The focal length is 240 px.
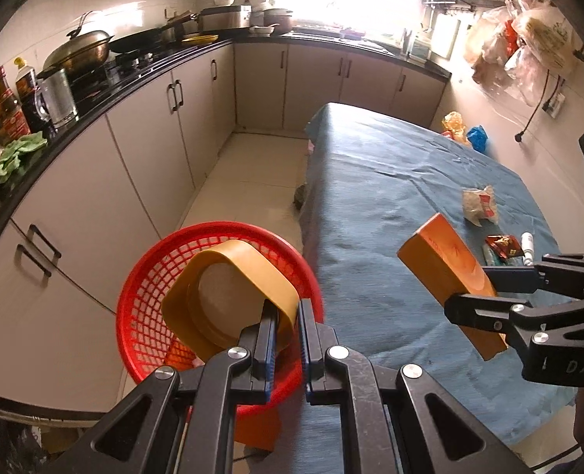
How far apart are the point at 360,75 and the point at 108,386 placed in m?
2.061

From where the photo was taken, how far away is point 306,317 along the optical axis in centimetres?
10.2

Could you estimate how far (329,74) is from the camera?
127.4 centimetres

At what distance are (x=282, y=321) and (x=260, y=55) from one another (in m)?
1.655

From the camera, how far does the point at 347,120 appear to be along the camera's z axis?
0.466m

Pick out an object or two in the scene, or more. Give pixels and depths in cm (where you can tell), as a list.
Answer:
- round red plastic mesh basket [149, 297]
- blue-clothed table [387, 187]: 34.0 cm

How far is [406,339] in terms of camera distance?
0.203 meters

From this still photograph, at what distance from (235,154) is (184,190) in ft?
1.881

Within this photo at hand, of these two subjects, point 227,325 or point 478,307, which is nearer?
point 478,307

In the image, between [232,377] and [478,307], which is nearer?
[232,377]

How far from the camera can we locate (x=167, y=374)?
62 millimetres

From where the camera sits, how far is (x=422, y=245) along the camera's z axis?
0.407 ft

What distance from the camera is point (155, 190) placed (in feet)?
2.744

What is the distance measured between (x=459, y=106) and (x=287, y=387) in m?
1.603

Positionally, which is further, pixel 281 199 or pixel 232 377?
pixel 281 199

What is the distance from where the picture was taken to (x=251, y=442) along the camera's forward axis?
248 mm

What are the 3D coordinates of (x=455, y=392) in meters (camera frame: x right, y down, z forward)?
(0.174, 0.162, 0.166)

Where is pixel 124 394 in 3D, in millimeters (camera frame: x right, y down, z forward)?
(-680, 634, 623)
